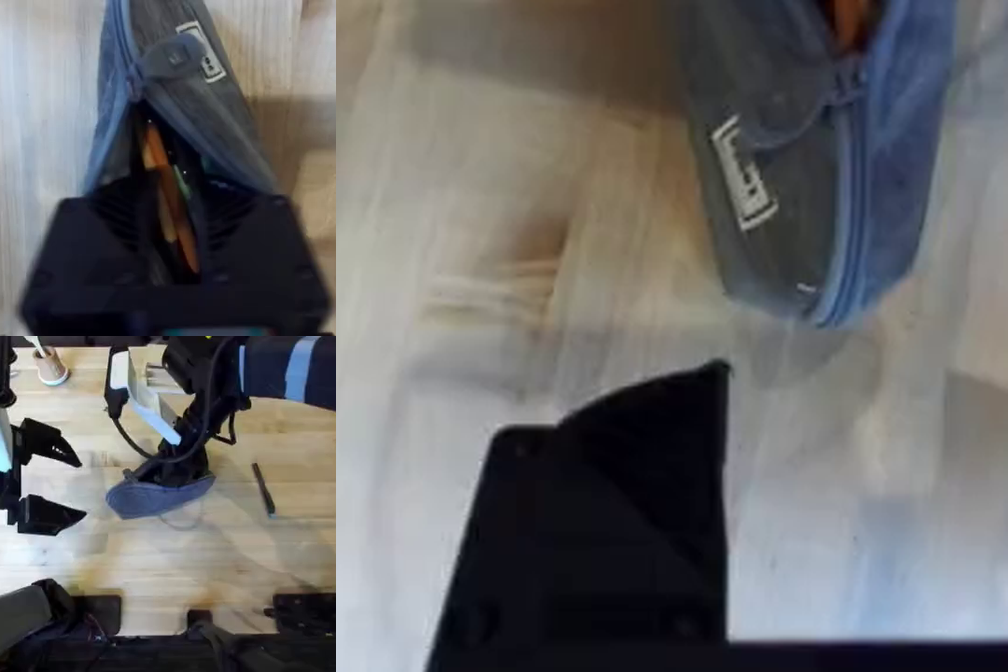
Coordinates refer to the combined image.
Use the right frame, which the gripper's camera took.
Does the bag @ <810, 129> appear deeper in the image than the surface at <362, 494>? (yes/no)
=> No.
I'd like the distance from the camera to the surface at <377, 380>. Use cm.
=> 33.2 cm.
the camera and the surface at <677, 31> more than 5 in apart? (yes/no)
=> Yes.
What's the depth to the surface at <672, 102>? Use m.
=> 0.342 m.
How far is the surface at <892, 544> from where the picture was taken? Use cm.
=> 32.6 cm.
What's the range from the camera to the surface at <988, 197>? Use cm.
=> 33.8 cm.
